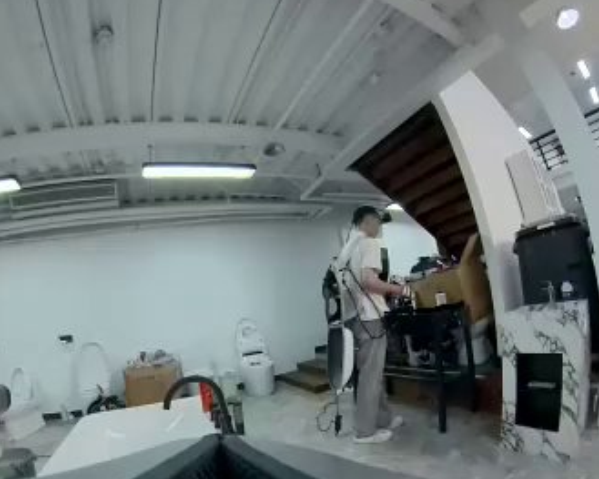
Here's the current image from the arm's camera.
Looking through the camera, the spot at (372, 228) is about 3.176 meters away.
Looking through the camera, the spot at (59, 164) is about 3.401 meters away.
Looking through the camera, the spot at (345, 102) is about 4.530 meters away.
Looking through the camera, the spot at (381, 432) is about 2.690 meters away.
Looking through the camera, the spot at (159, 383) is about 3.511 meters away.
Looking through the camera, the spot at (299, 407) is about 3.980 meters away.
